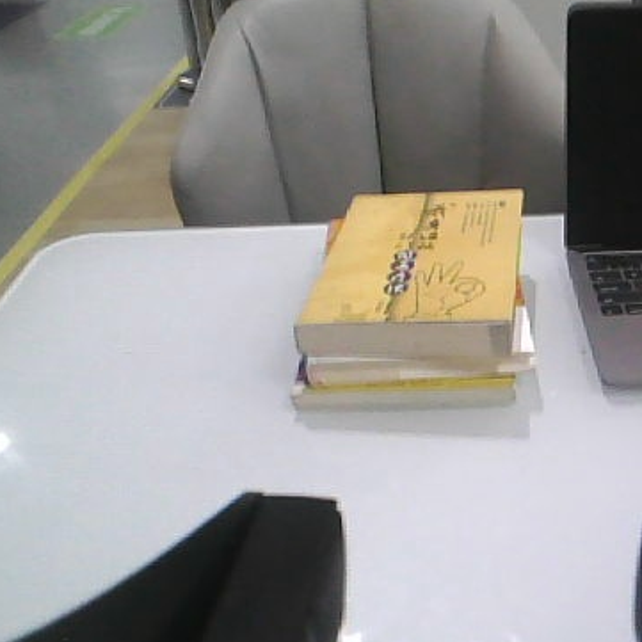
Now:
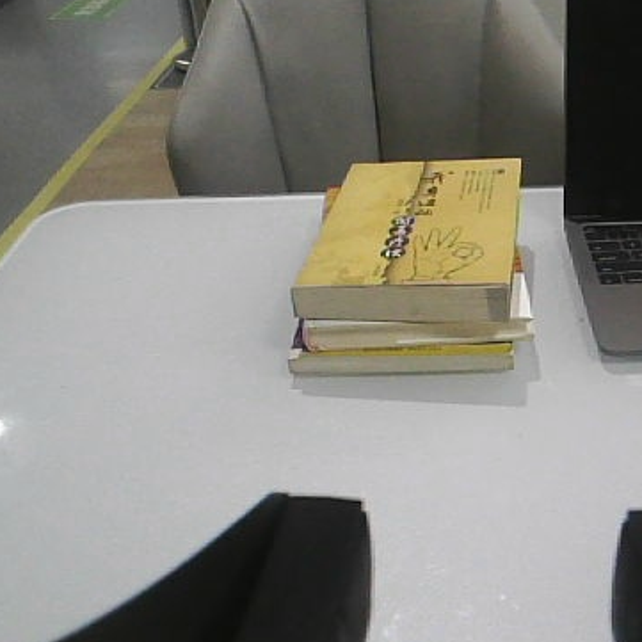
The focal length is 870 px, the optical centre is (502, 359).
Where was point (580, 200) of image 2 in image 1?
[581, 229]
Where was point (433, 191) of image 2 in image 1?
[434, 224]
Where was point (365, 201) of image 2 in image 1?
[367, 235]
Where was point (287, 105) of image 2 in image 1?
[290, 133]
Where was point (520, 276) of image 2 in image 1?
[522, 310]
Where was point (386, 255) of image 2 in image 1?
[389, 290]
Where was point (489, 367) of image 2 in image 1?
[492, 401]
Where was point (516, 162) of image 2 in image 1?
[517, 194]
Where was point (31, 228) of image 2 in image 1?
[36, 259]
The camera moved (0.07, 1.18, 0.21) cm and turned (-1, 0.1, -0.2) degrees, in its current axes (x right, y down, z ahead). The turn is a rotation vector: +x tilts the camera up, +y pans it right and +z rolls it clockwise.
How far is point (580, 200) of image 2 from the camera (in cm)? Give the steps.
Match in image 1: (581, 229)
Lens distortion: small
Without the rotation = (581, 229) rotated by (1, -0.1, 0.2) degrees = (580, 214)
Disparity in y = 214 − 200 = 14 px
Pixels from centre = 214 − 359 = -145 px
Depth = (focal length × move down − pixels from centre × move ahead) / disparity = (870 × 1.18 − (-145) × 0.21) / 14 = (1026.6 − (-30.45)) / 14 = 1057.05 / 14 = 75.5 cm
